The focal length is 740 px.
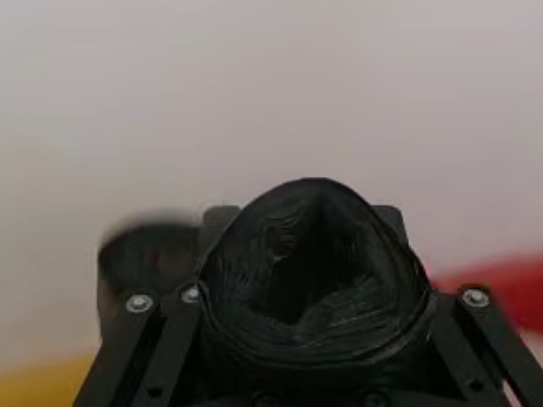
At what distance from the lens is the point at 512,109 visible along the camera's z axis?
0.376 m

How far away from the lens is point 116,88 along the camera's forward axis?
0.304m

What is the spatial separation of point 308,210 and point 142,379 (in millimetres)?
47

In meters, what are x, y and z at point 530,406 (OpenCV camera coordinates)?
(0.048, 0.037, 0.136)

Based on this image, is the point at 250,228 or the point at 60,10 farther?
the point at 60,10

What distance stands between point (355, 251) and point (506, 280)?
0.302 metres

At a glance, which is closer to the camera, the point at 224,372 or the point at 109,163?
the point at 224,372

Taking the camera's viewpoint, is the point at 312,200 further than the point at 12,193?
No

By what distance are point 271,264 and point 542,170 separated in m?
0.298

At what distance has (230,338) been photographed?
0.443ft

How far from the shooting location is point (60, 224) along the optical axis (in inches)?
12.88

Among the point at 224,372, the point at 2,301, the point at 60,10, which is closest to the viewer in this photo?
the point at 224,372

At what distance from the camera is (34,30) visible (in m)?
0.280

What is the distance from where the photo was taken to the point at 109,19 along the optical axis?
0.288m

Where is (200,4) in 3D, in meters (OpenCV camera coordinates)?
(-0.029, -0.082, 0.298)

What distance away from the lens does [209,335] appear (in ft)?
0.459

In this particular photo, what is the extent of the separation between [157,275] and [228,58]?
0.345ft

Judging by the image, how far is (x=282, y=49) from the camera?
321 mm

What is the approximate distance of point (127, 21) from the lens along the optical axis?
0.955 ft

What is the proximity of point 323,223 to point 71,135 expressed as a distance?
0.184 m

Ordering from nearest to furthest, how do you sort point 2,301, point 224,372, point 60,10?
point 224,372
point 60,10
point 2,301

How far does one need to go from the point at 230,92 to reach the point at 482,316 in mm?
197

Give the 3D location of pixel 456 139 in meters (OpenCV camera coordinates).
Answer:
(0.095, -0.033, 0.375)
